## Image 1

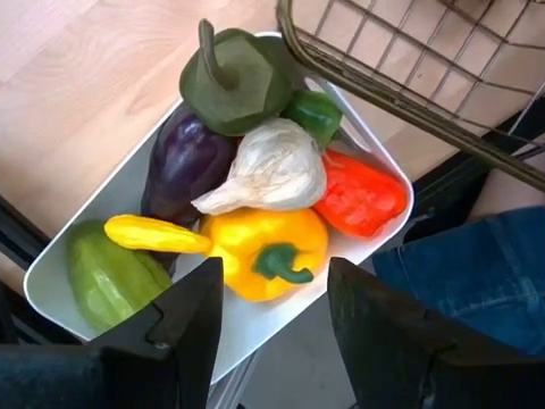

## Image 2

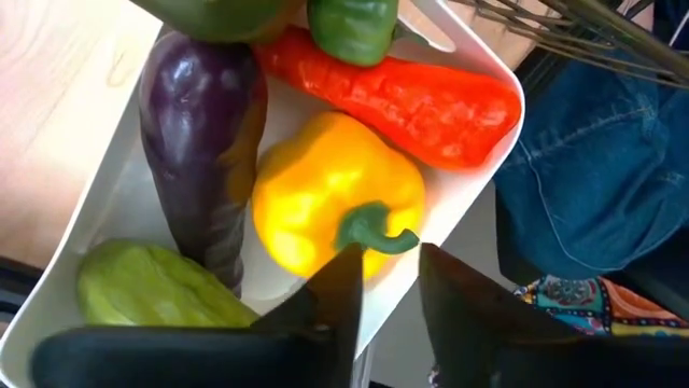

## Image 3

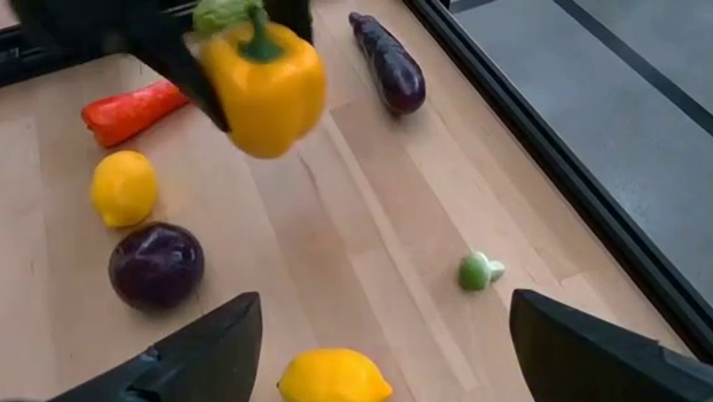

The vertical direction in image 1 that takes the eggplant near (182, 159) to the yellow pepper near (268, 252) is down.
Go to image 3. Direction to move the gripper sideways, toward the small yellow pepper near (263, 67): left.
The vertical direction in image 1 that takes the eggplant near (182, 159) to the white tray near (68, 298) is down.
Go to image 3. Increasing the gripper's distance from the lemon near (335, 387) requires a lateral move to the right.
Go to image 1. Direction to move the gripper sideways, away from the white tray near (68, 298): right.
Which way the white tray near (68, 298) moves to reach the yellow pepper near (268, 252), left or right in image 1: right.
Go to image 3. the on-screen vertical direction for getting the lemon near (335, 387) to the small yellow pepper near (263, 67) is up
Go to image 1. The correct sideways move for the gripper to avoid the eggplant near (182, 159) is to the right.
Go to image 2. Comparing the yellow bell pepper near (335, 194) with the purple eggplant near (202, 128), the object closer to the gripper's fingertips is the yellow bell pepper.
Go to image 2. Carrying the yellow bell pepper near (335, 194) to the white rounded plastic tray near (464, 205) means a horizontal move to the right in the frame.
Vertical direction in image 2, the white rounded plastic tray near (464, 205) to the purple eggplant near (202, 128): up.
